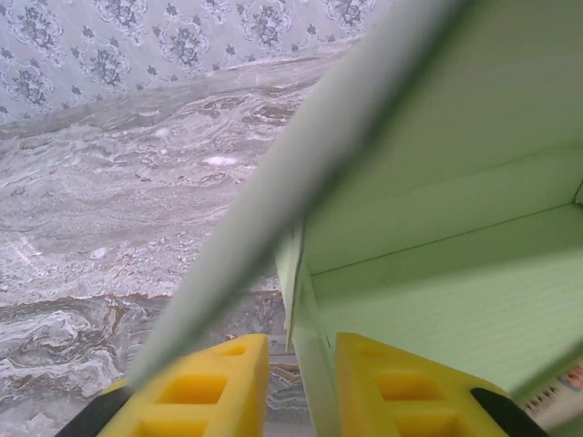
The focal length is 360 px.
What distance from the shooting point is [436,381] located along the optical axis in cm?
6.5

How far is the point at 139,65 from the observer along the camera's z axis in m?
0.499

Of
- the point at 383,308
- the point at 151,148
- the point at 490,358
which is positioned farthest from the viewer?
the point at 151,148

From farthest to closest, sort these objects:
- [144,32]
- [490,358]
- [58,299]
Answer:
[144,32] > [58,299] > [490,358]

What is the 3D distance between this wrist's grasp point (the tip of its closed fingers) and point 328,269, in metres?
0.080

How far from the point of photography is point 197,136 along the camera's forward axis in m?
0.340

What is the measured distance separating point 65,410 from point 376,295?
0.477 ft

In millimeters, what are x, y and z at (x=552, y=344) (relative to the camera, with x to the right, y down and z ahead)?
(94, 46, 129)

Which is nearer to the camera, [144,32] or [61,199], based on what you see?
[61,199]

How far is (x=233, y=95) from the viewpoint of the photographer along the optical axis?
40.3cm

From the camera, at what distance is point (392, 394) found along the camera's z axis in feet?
0.233

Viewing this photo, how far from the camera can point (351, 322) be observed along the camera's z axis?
15.0cm

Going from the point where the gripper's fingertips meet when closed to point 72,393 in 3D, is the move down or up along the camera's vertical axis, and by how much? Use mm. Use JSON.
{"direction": "down", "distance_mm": 44}

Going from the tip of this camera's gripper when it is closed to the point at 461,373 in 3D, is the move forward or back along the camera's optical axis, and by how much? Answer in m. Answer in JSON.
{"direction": "back", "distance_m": 0.025}

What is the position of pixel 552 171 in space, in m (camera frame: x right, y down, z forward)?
(0.109, -0.020, 0.150)

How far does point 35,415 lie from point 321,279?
0.140 metres

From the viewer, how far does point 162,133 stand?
14.32 inches

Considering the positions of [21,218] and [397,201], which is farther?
[21,218]

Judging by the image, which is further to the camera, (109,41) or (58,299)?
(109,41)

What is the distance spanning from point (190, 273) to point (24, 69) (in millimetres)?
495

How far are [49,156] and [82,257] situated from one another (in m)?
0.215

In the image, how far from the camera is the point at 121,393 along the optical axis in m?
0.061

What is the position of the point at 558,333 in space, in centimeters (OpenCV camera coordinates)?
(9.8, 4.3, 13.2)

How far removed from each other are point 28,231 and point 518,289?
1.073 ft

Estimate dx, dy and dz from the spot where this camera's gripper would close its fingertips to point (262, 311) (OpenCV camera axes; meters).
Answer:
(-0.017, 0.010, 0.080)

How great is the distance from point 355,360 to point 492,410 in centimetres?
2.5

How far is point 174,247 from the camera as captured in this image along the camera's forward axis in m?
0.223
